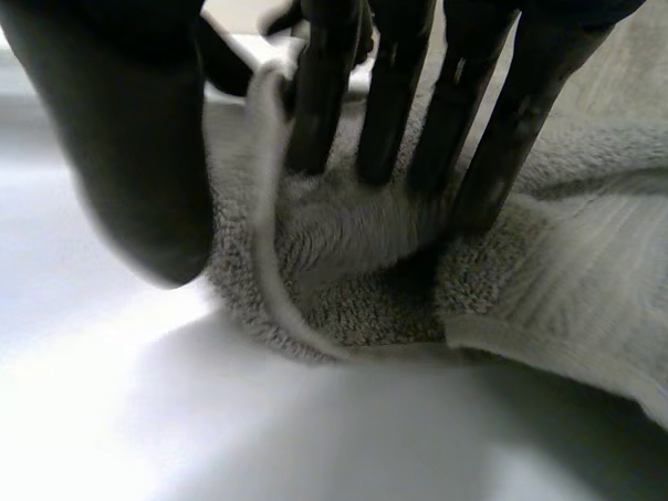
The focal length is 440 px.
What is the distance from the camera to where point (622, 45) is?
0.531 metres

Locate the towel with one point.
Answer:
[557,263]

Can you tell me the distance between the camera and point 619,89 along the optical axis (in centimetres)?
54.6

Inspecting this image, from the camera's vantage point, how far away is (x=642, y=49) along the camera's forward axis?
519mm

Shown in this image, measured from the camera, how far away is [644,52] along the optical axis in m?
0.519

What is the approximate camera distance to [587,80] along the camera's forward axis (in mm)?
565

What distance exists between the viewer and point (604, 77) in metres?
0.553

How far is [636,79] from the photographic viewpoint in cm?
53.1

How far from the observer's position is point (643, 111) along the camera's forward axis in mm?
537
